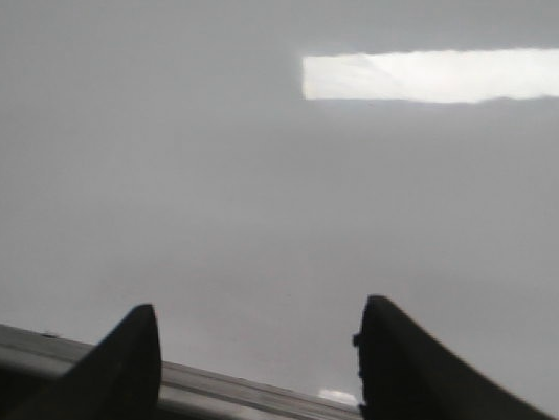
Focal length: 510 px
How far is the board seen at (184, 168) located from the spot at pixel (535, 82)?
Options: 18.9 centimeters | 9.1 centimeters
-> 18.9 centimeters
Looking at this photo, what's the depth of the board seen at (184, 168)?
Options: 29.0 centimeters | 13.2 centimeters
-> 29.0 centimeters
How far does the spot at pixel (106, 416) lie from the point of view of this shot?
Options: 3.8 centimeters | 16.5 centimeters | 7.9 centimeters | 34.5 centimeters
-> 7.9 centimeters
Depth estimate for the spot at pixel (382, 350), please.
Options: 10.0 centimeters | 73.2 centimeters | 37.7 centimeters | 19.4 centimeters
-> 10.0 centimeters
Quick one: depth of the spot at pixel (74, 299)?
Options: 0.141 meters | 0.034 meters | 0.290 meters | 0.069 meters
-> 0.290 meters
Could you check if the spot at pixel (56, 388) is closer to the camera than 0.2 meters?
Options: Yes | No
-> Yes
